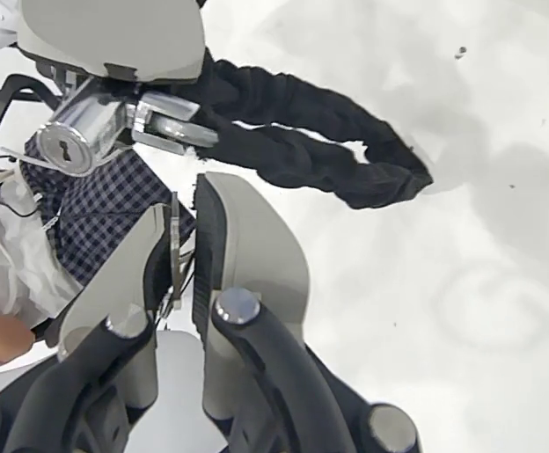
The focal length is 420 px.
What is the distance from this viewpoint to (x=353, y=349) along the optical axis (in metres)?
0.423

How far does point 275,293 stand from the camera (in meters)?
0.096

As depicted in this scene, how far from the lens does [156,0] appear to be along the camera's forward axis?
0.130 m

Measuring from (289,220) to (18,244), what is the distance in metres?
0.618

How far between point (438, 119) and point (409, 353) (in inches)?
7.83

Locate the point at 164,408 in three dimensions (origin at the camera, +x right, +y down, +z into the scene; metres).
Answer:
(-0.112, 0.186, 0.421)

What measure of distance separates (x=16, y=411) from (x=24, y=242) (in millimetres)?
838

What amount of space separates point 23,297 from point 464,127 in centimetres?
83.4

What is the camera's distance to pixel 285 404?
2.72 inches

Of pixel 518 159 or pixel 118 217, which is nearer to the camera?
pixel 518 159

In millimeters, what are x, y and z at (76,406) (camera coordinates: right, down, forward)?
(-32, 29, 63)

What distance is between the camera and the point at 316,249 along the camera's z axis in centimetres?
43.3

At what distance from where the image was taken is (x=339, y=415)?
0.231ft

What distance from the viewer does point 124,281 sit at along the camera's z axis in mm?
95

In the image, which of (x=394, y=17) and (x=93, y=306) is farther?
(x=394, y=17)

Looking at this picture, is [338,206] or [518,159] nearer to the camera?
[518,159]

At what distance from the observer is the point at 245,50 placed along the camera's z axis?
0.453m
